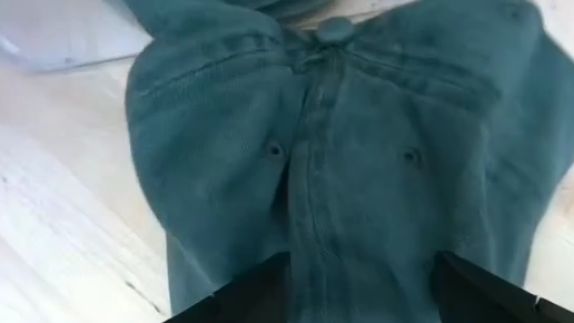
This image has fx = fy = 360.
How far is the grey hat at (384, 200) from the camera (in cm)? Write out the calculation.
Physical size ≈ 14.7 cm
Endpoints: (149, 200), (548, 200)
Size in pixels = 548 − 149 = 399 px
Depth = focal length × physical size ÷ size in pixels = 360 × 14.7 ÷ 399 = 13.3 cm
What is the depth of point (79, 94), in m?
0.193
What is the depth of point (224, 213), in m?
0.120
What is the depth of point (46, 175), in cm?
19.3
